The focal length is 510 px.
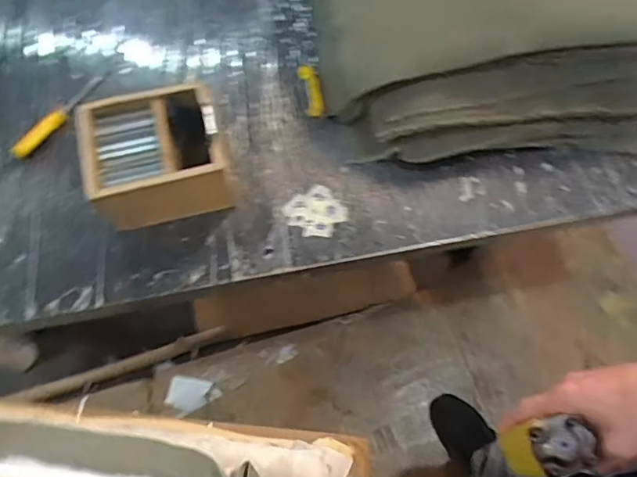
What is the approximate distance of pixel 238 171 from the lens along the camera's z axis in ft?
3.147

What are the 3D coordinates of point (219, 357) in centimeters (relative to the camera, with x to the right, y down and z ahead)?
(-28.1, 33.8, 144.3)

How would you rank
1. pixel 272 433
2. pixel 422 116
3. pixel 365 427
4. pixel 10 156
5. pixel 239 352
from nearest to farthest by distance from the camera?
1. pixel 272 433
2. pixel 422 116
3. pixel 10 156
4. pixel 365 427
5. pixel 239 352

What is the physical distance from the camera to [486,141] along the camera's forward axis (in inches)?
36.92

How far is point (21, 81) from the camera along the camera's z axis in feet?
3.491

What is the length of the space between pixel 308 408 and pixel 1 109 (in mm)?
955

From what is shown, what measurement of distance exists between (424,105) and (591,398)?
60.4 centimetres

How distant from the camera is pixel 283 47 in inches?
42.75

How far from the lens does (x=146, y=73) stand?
42.24 inches

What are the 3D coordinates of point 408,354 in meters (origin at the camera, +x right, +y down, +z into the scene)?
(0.236, 0.306, 1.340)

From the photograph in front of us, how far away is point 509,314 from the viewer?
139.2cm

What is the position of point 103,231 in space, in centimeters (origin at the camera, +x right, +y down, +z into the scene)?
(-37.9, -1.3, 89.7)

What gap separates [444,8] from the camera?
1.111 meters

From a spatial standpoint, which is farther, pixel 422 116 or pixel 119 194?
pixel 422 116

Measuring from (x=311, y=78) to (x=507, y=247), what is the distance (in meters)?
0.757

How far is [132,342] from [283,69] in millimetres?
1152

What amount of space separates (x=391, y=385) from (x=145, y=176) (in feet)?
2.726

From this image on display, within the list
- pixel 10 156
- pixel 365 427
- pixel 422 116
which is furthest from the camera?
pixel 365 427

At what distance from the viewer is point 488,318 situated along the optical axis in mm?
1390

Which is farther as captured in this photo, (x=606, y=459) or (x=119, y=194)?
(x=119, y=194)

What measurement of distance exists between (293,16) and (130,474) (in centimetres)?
98.0

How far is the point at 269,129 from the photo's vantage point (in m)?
1.006
